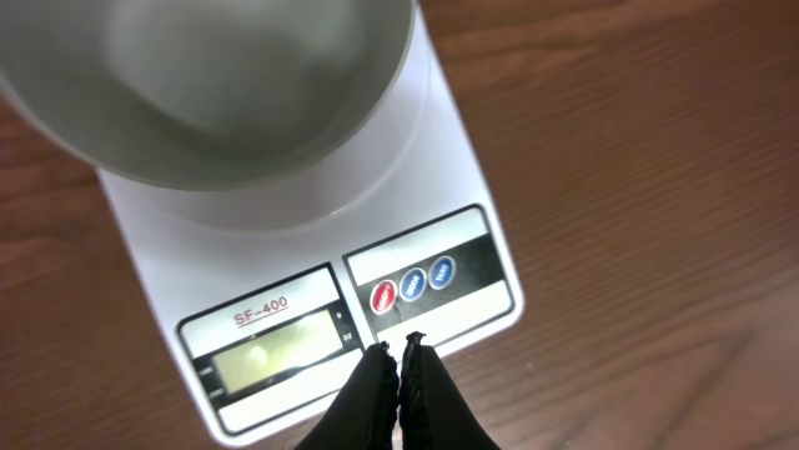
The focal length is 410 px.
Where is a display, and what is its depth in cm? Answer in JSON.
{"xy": [276, 350], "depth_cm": 17.3}
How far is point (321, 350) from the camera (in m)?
0.177
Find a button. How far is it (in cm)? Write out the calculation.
Location: (412, 281)
Opposite edges: (405, 300), (420, 269)
Size in pixels = √((420 − 405)² + (300 − 269)²) = 34 px
True size ≈ 1.6 cm
Depth = focal length × true size ÷ size in pixels = 410 × 1.6 ÷ 34 = 19.3 cm
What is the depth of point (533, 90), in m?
0.217
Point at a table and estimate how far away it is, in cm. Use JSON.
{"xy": [649, 164], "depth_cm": 22.6}
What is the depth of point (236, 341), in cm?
17.0
